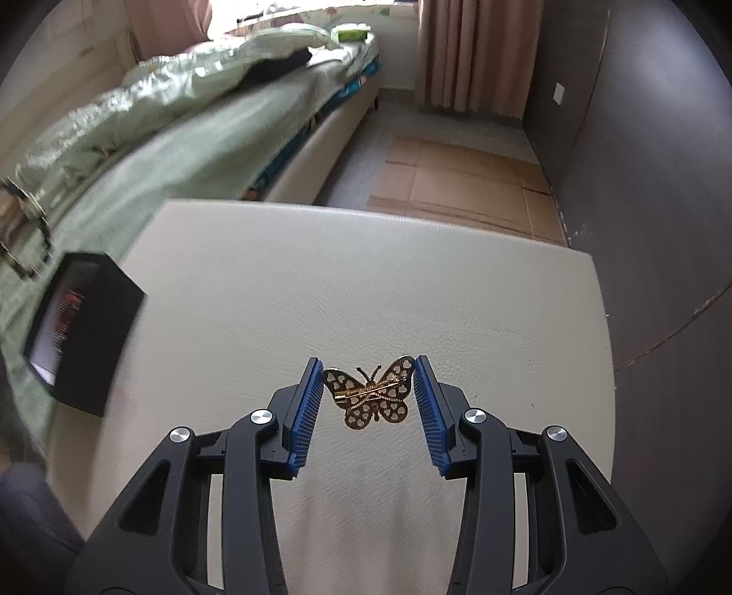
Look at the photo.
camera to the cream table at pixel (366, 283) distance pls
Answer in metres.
0.184 metres

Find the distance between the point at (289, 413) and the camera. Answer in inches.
3.2 inches

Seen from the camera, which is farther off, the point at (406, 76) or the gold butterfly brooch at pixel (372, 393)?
the point at (406, 76)

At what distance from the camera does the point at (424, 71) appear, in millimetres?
1073 millimetres

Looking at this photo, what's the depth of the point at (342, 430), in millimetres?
136 millimetres

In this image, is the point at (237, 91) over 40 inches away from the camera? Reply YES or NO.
NO

